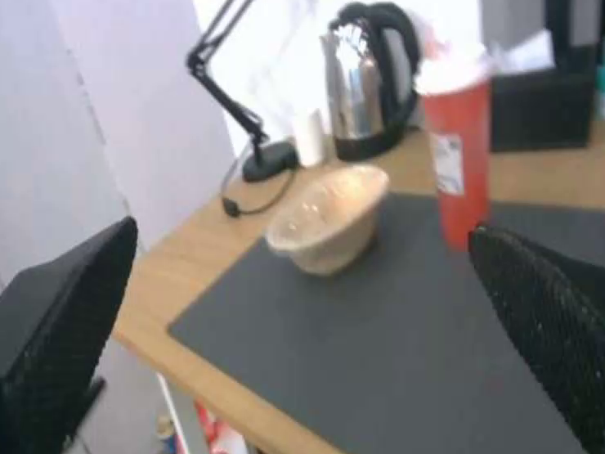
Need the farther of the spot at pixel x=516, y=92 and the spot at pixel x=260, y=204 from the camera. The spot at pixel x=260, y=204.
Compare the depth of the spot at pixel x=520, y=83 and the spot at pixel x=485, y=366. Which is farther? The spot at pixel x=520, y=83.
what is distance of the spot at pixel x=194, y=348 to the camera 55.1 cm.
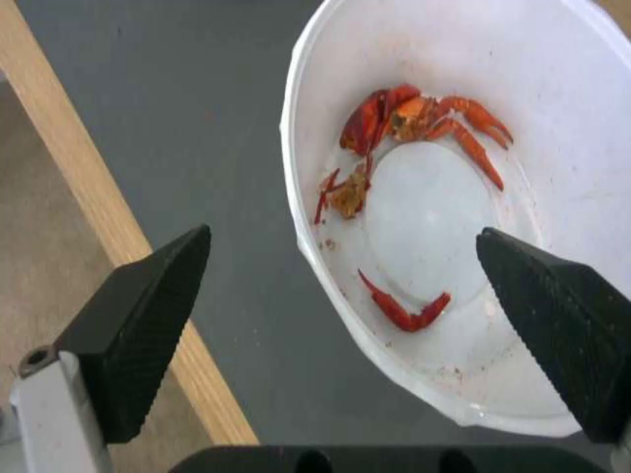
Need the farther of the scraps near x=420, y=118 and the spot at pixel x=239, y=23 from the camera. The spot at pixel x=239, y=23.
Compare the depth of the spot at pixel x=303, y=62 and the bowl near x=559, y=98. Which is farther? The bowl near x=559, y=98.
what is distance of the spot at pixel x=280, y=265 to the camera 24.2 cm.
